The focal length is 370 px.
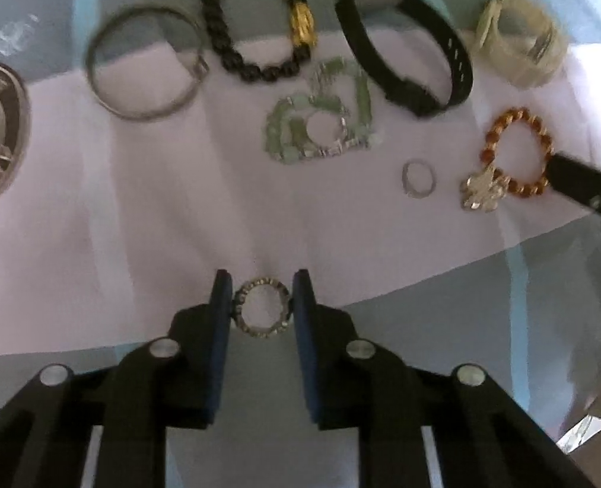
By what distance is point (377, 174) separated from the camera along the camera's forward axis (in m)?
0.17

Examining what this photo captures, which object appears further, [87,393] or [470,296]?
[470,296]

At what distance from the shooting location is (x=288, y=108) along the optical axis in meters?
0.16

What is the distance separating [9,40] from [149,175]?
11.8 cm

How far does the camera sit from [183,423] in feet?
0.22

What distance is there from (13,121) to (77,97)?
0.121 feet

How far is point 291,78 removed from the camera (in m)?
0.16

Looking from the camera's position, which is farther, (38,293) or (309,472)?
(309,472)

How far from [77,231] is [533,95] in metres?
0.27

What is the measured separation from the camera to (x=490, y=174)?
17.8 cm

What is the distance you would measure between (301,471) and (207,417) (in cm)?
12.4

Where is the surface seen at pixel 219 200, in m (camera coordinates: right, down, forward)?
(-0.034, -0.018, 0.151)

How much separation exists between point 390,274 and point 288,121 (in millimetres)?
84

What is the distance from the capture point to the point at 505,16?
187 millimetres

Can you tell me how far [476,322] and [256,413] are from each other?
0.12 meters

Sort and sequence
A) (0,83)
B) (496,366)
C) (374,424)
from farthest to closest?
(496,366), (0,83), (374,424)

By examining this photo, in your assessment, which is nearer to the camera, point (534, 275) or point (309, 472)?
point (309, 472)

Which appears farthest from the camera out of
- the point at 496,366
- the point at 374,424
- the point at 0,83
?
the point at 496,366

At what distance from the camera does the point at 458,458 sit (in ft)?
0.18

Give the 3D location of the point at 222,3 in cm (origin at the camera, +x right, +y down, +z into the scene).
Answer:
(-3.7, -11.9, 14.9)

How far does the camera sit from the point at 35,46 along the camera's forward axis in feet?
0.42

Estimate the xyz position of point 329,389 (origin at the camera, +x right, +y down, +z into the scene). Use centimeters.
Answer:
(0.7, 3.1, 7.3)

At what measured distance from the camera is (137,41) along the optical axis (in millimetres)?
141
